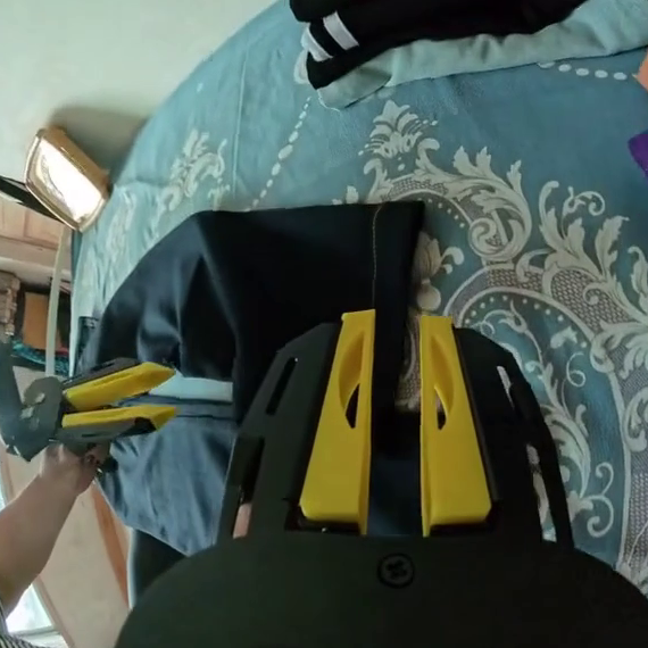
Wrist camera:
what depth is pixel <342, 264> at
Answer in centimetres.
24.0 centimetres from the camera.
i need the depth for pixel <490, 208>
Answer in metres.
Close to 0.179 metres.
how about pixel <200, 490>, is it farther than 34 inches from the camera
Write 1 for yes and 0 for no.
0
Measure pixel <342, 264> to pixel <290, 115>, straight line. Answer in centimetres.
It comes to 22.3 centimetres.
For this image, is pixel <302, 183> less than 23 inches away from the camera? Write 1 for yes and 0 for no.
1
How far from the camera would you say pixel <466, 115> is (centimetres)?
The depth is 19.5 centimetres.
